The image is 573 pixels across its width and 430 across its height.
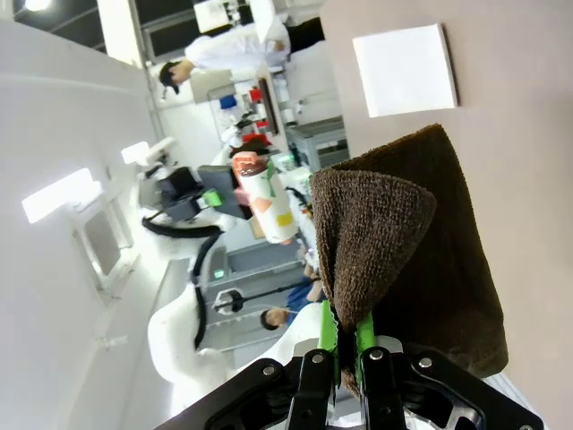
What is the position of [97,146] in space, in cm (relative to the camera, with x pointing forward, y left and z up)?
(299.8, 194.5, 82.6)

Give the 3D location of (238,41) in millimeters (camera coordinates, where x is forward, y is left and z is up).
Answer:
(1828, 273, 1154)

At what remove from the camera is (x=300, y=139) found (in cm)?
220.8

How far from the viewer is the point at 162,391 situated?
9.369ft

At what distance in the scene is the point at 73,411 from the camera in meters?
1.532

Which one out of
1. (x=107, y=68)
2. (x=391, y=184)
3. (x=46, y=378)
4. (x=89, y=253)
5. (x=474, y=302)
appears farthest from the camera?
(x=107, y=68)

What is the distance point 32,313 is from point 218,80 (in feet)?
17.300

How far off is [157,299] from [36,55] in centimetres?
290.7

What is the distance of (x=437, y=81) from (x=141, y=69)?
20.046 ft

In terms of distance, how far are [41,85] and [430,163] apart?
3.035 m

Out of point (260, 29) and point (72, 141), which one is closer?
point (260, 29)

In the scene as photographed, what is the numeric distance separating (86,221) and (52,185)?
1.643 feet

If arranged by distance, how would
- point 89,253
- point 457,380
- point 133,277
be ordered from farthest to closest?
point 133,277 > point 89,253 > point 457,380

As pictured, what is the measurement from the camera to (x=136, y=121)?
4402 mm

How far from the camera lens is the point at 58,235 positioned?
2039 millimetres

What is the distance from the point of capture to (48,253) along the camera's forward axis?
1863mm

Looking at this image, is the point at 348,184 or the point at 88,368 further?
the point at 88,368

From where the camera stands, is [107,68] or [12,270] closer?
[12,270]

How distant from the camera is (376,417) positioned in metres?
0.074

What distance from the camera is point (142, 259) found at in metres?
3.527

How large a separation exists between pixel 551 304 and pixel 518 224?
0.316ft

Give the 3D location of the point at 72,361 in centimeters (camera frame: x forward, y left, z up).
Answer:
(174.0, 140.8, -91.5)

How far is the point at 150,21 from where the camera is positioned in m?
4.988
